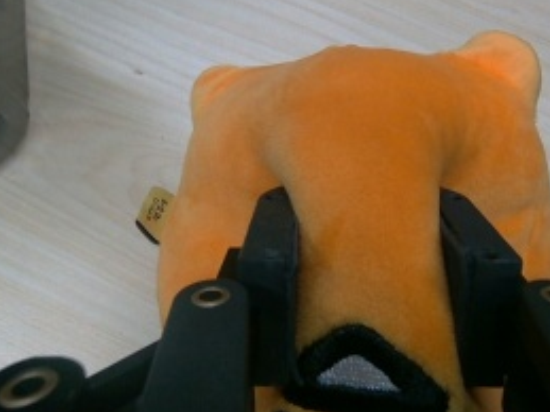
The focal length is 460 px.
Q1. what depth is the point at (x=245, y=175) at
A1. Estimated at 106 millimeters.

Q2. Range to the point at (x=281, y=309)?
A2. It's 74 millimeters away.

Q3. Verify: the point at (x=98, y=162) has smaller depth from the camera than the point at (x=275, y=313).
A3. no

Q4. If I'm looking through this camera, how far away is the point at (x=177, y=238)?
A4. 125 millimeters, roughly.

Q5. How far away from the viewer does the point at (x=427, y=9) sit?
A5. The point at (x=427, y=9) sits about 244 millimeters away.

